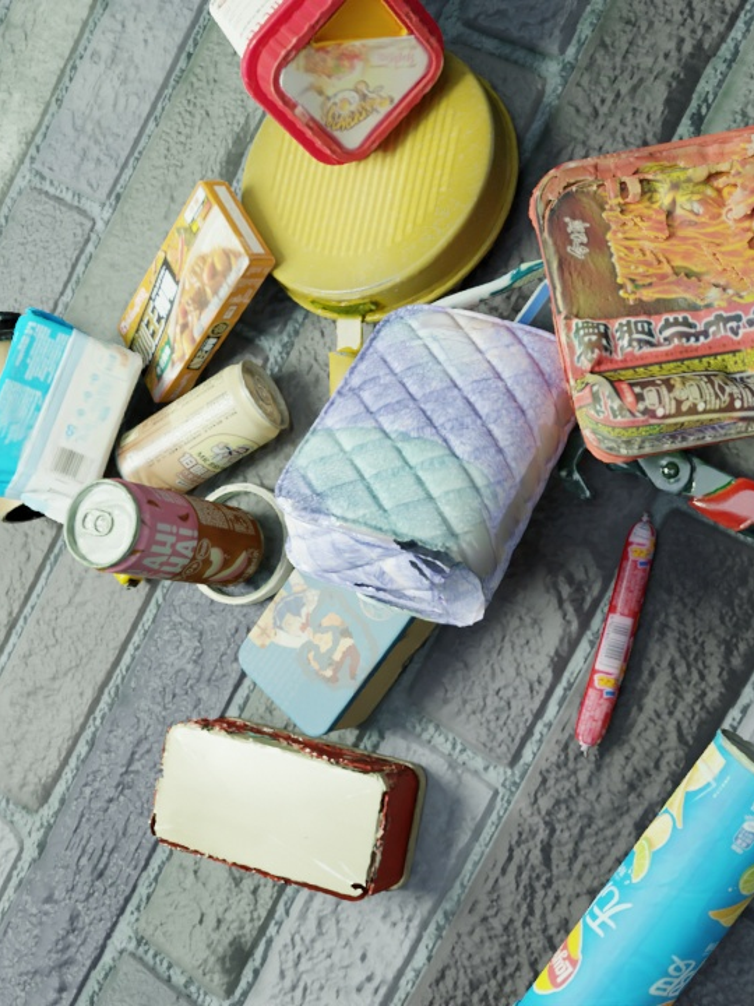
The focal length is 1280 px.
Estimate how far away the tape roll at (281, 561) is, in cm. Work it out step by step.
Edges: (242, 481), (242, 606)
Physical span ≈ 8.8 cm
Span in pixels = 606 - 481 = 125 px
Depth = focal length · physical span / span in pixels = 1280 · 8.8 / 125 = 90.1 cm
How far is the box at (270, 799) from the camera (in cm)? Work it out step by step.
Edges: (159, 774), (413, 841)
Physical span ≈ 17.0 cm
Span in pixels = √((413 - 159)² + (841 - 774)²) = 263 px
Depth = focal length · physical span / span in pixels = 1280 · 17.0 / 263 = 82.7 cm
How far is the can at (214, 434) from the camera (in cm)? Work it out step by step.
Edges: (119, 476), (273, 379)
Physical span ≈ 12.8 cm
Span in pixels = √((273 - 119)² + (476 - 379)²) = 182 px
Depth = focal length · physical span / span in pixels = 1280 · 12.8 / 182 = 90.0 cm
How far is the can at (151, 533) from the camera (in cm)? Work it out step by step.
Edges: (63, 520), (262, 554)
Physical span ≈ 13.0 cm
Span in pixels = √((262 - 63)² + (554 - 520)²) = 202 px
Depth = focal length · physical span / span in pixels = 1280 · 13.0 / 202 = 82.4 cm
